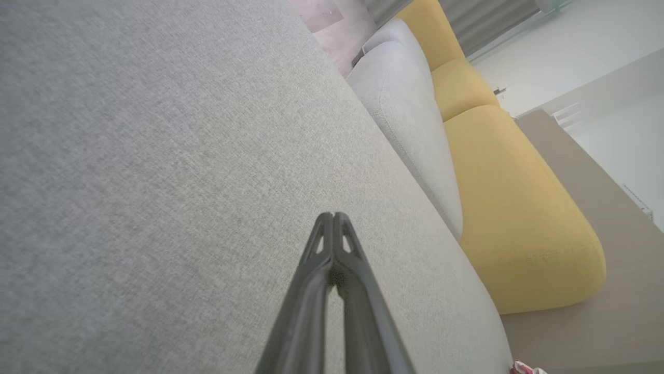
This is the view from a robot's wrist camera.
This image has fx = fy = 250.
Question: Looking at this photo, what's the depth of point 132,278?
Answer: about 10.8 centimeters

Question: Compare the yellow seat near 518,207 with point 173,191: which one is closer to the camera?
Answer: point 173,191

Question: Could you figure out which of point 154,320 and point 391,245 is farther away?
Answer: point 391,245

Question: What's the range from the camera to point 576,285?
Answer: about 73.9 centimeters

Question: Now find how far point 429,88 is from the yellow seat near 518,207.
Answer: about 88.3 centimeters

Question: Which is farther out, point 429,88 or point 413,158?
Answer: point 429,88

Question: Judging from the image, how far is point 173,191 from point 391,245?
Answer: about 21.3 centimeters

